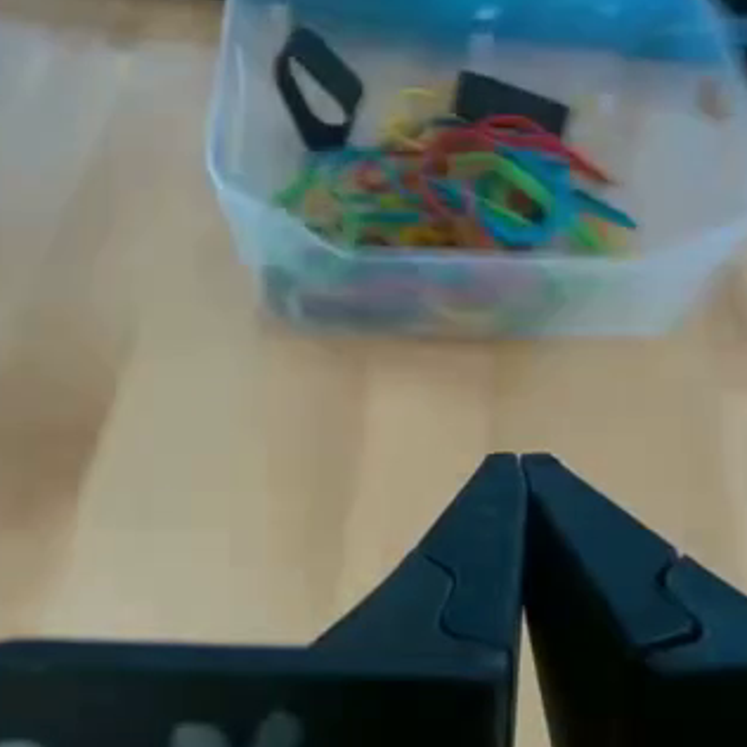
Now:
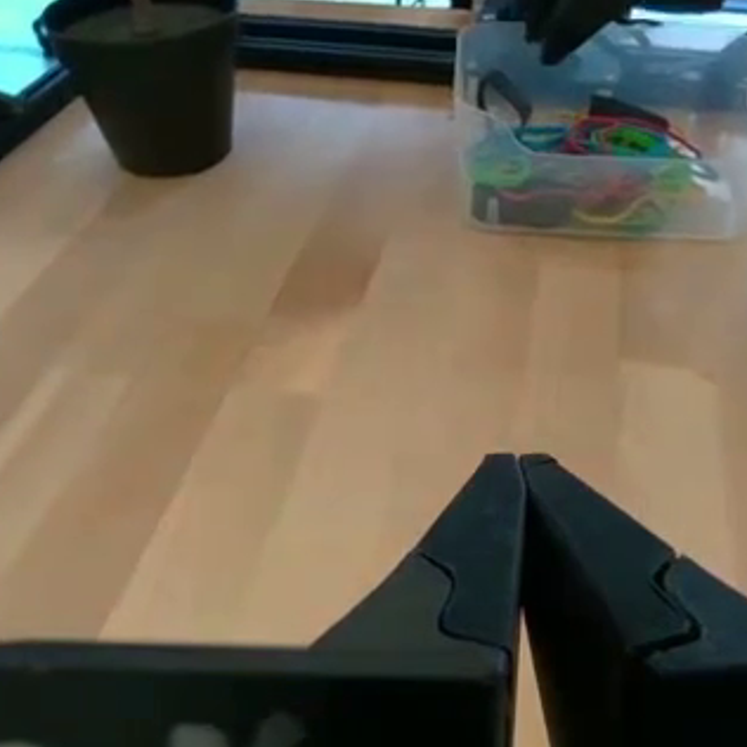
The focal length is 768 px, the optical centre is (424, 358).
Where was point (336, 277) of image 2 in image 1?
[37, 444]
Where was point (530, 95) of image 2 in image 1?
[360, 63]
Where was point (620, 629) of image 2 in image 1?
on the gripper
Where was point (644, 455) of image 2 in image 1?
out of view
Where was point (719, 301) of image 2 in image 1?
[631, 464]
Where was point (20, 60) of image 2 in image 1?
out of view
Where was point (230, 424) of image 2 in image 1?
out of view
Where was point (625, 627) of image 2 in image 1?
on the gripper
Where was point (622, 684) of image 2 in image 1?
on the gripper
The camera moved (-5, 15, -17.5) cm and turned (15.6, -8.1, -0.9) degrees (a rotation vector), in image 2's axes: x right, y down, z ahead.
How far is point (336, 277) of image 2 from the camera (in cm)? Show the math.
Same point in image 1: (37, 444)
Lens distortion: small
Without the rotation = (37, 444) rotated by (-15.6, 8.1, 0.9) degrees = (142, 650)
Shift in y = 650 - 277 = 373 px
Pixels from centre = 650 - 358 = 292 px
Depth = (focal length * move down - pixels from centre * move ahead) / shift = (768 * 15 - 292 * (-17.5)) / 373 = (11520 - (-5110)) / 373 = 16630 / 373 = 44.6 cm
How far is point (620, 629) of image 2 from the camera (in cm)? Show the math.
Same point in image 1: it moves with the camera, so can't triangulate
Estimated depth ~ 6.2 cm
